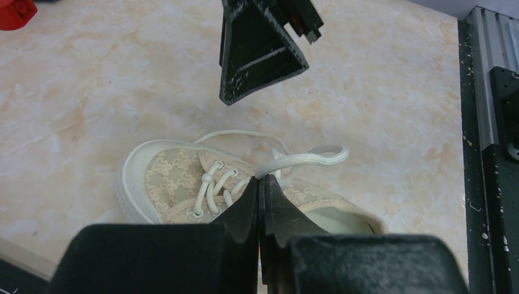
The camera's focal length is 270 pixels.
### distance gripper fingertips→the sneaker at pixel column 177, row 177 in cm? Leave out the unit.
11.9

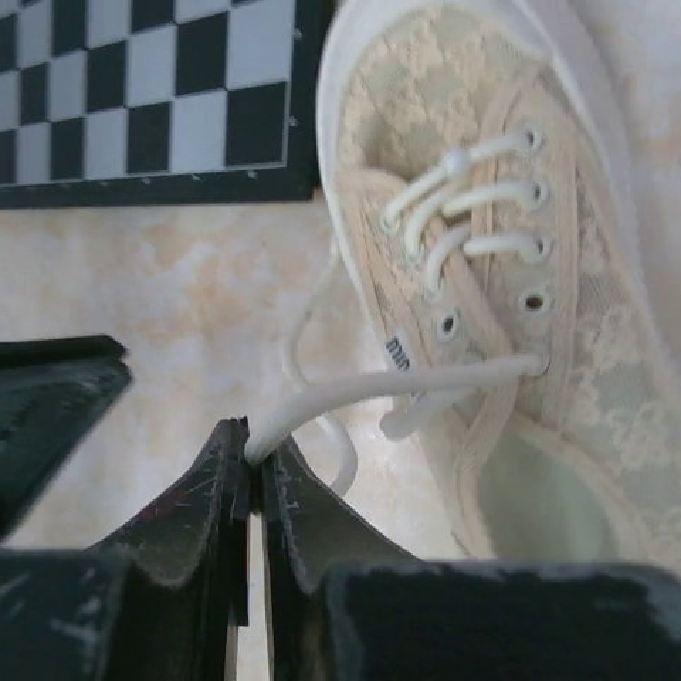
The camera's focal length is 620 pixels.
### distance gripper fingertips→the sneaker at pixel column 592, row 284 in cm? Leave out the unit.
9.6

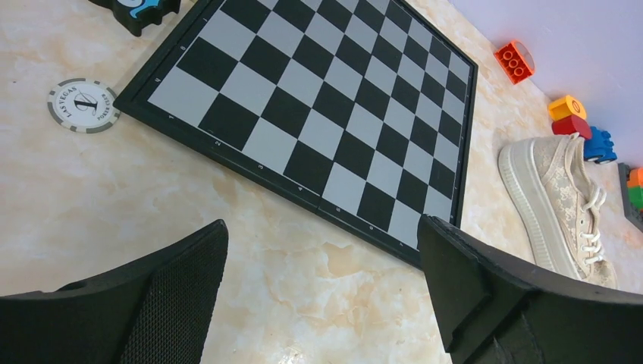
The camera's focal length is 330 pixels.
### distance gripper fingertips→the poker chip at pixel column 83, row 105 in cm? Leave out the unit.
19.1

